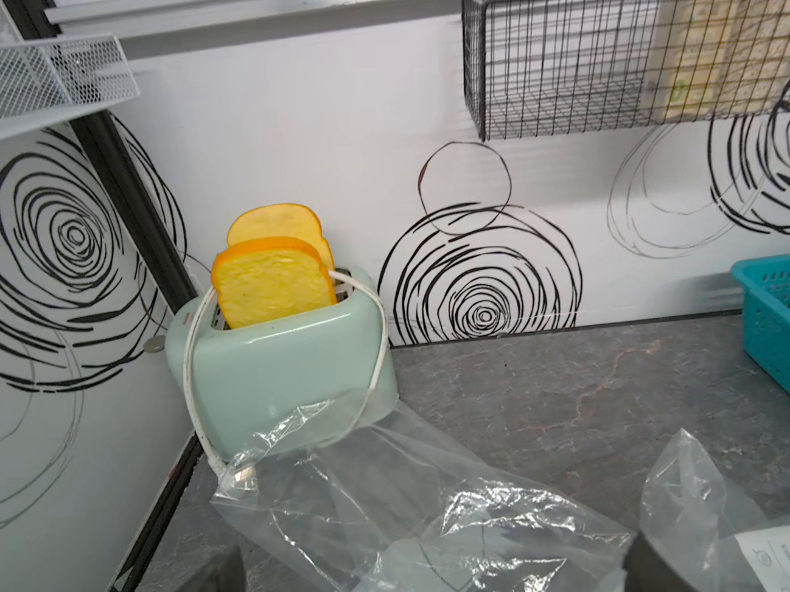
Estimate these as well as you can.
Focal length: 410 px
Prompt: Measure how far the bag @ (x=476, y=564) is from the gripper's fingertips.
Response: 259 mm

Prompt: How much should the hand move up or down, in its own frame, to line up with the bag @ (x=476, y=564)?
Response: 208 mm down

